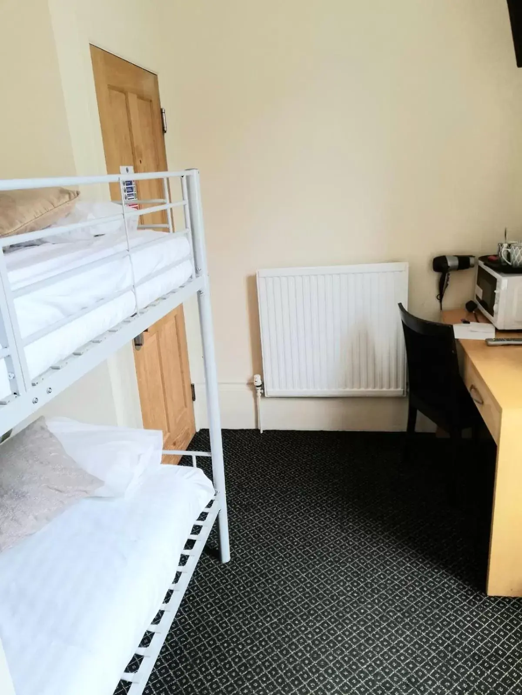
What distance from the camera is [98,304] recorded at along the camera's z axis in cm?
115

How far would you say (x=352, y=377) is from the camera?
301cm

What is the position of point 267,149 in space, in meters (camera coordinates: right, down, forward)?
(0.03, -1.05, 2.83)

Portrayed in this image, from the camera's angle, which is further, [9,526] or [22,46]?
[22,46]

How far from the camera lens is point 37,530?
134cm

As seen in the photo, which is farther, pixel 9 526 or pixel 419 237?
pixel 419 237

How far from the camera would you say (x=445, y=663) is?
1672 mm

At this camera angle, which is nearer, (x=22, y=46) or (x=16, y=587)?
(x=16, y=587)

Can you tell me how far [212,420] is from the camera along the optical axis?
6.79ft

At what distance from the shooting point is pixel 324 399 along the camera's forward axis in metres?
3.14

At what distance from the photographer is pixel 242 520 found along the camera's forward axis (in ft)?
7.93

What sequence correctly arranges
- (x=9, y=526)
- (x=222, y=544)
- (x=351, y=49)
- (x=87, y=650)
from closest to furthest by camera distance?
(x=87, y=650)
(x=9, y=526)
(x=222, y=544)
(x=351, y=49)

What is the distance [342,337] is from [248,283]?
617 millimetres

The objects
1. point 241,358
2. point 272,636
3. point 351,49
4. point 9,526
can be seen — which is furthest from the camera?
point 241,358

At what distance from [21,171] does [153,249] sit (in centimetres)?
83

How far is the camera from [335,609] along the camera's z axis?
1901 millimetres

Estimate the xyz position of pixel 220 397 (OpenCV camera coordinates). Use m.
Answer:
(-0.25, 0.31, 3.25)

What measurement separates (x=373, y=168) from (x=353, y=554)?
1890mm

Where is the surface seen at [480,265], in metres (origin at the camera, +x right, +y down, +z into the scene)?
(1.10, -0.41, 2.65)

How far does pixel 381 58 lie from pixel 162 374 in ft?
6.29

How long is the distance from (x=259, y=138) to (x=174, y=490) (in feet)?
6.48

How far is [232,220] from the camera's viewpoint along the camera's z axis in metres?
2.97

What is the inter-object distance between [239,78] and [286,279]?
107 centimetres
